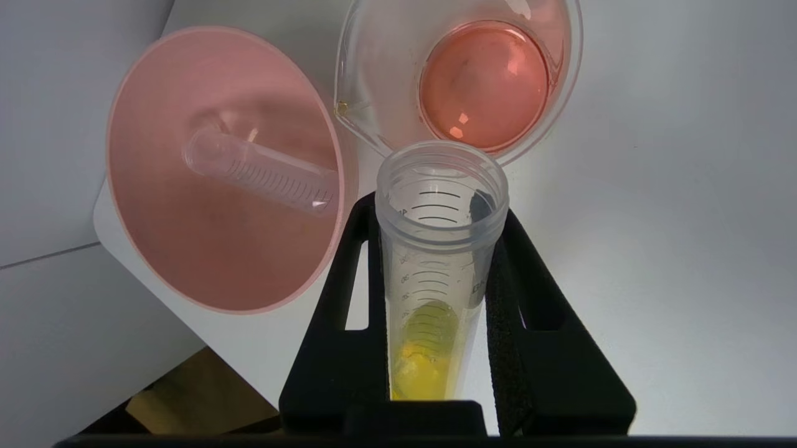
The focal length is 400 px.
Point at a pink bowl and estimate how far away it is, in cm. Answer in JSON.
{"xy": [233, 247], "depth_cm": 26.8}
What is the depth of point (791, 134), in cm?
19.6
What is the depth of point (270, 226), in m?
0.28
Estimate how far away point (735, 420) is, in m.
0.23
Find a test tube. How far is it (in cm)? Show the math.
Position in the image: (294, 182)
Endpoints: (255, 192), (270, 149)
Apparent size = sqrt((270 - 255)^2 + (192 - 149)^2) = 46 px
Real size: about 2.8 cm
Distance = focal length * real size / apparent size = 400 * 2.8 / 46 = 24.3 cm
